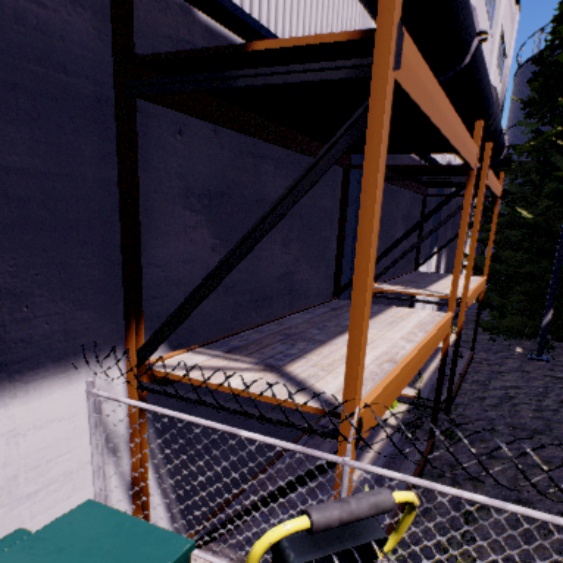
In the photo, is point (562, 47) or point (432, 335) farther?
point (562, 47)

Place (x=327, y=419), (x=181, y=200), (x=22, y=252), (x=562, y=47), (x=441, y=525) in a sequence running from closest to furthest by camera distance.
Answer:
(x=22, y=252), (x=181, y=200), (x=441, y=525), (x=327, y=419), (x=562, y=47)

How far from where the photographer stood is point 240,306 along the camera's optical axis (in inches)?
205

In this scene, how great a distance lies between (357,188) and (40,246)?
558cm

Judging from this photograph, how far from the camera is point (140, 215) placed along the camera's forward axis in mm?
3783

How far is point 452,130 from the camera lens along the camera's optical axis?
4.53 meters

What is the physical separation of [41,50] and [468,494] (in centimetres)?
342

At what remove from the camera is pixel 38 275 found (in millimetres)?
3029

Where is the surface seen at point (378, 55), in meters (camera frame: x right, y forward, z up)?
(0.50, 2.61, 1.13)

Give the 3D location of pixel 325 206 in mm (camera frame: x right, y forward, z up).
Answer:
(651, 7095, 1032)

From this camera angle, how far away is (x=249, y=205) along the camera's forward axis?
5197 mm

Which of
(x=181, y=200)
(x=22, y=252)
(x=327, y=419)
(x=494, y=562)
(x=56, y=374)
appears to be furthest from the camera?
(x=327, y=419)

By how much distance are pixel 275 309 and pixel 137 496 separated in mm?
2875

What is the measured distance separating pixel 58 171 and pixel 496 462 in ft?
22.8

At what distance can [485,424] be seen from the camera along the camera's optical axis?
27.2 ft

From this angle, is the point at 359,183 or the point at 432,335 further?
the point at 359,183

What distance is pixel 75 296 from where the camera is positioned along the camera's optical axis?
3.28 m

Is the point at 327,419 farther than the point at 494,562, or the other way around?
the point at 327,419

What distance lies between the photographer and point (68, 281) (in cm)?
322

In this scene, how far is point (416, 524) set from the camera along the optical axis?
524cm

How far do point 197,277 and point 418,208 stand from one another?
31.4 feet

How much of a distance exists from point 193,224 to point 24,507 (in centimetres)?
261

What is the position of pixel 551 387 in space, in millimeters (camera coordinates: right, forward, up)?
(6307, 10567, -2500)
